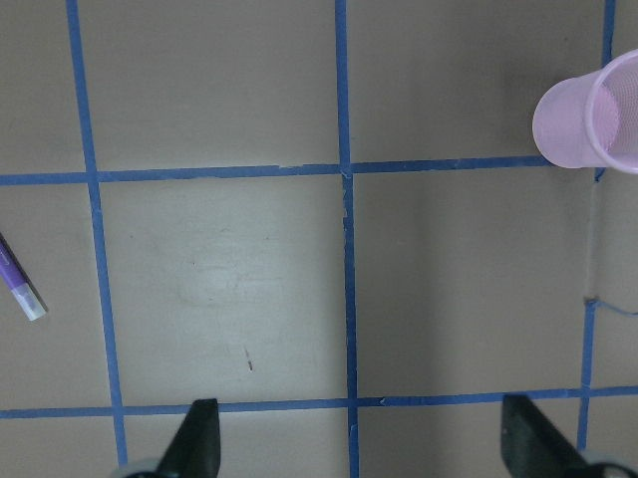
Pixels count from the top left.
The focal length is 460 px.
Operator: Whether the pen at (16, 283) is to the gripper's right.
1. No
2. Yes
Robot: 1.
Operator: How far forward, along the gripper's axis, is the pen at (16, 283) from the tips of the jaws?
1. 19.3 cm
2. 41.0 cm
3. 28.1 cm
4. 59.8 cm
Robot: 3.
